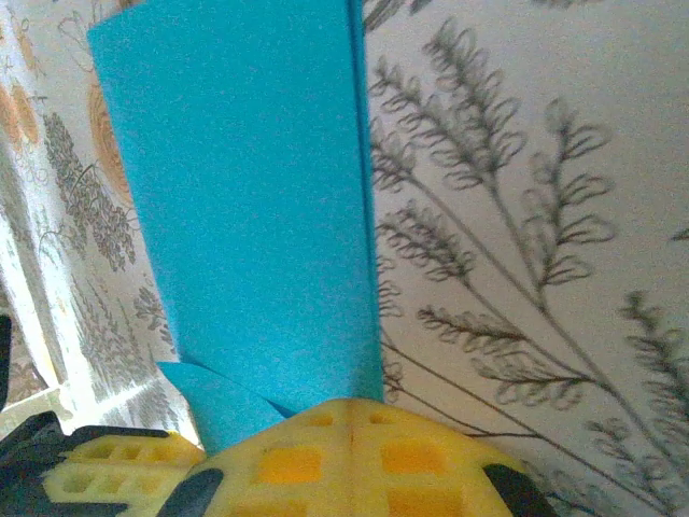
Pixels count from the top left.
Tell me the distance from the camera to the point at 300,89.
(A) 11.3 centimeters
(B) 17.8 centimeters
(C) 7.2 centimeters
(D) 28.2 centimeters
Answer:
(C)
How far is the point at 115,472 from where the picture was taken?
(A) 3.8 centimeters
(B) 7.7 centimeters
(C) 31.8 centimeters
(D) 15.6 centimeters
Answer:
(D)
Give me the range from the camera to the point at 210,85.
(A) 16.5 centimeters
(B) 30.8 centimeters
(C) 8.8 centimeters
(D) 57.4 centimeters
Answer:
(C)
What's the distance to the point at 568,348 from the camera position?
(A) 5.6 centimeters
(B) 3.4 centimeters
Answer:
(A)
